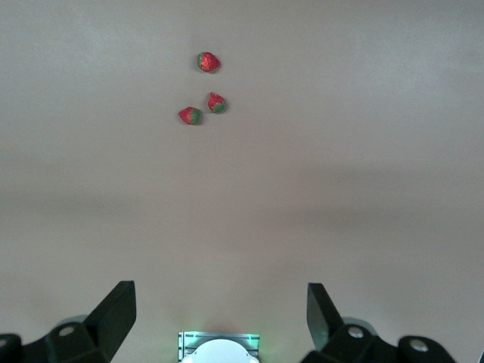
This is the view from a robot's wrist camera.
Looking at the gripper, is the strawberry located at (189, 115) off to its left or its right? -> For the strawberry located at (189, 115), it's left.
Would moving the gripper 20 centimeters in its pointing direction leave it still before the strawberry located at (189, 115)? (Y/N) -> Y
